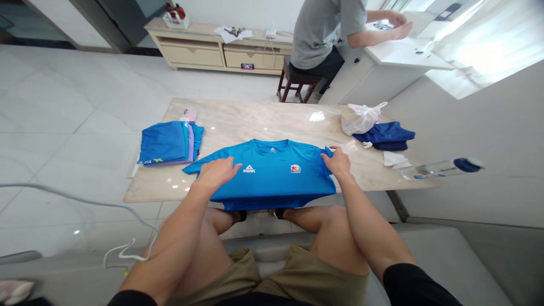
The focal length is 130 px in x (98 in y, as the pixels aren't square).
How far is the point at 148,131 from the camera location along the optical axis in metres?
0.541

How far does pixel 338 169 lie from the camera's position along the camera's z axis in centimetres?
42.1

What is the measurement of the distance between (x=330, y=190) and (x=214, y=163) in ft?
1.551

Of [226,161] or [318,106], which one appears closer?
[226,161]

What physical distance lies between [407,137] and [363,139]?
0.636 feet

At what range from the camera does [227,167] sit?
1.198 ft

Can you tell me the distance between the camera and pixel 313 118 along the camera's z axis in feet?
2.496

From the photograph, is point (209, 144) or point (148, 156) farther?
point (209, 144)

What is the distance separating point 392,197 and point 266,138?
1206 mm

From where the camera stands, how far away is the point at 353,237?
0.312 meters

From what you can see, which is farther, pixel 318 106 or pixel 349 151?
pixel 318 106

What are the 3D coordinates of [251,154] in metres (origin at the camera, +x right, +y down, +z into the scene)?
(-0.082, 0.007, 0.600)

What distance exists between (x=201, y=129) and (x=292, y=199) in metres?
0.671

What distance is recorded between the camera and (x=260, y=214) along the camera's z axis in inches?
34.63

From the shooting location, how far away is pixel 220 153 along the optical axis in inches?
23.16

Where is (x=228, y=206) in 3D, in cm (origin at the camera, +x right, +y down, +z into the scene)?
(-21.8, 36.6, 69.3)

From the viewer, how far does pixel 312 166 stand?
23.86 inches

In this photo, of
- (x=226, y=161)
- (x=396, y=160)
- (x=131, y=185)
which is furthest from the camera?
(x=396, y=160)

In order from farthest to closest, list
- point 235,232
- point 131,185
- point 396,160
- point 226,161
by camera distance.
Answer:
point 235,232 > point 396,160 > point 131,185 > point 226,161

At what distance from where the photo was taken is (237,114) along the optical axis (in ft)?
2.372

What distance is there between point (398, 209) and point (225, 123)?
1459mm

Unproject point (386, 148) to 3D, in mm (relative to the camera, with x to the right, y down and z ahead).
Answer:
(617, -38, 702)

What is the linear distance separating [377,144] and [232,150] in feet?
2.418
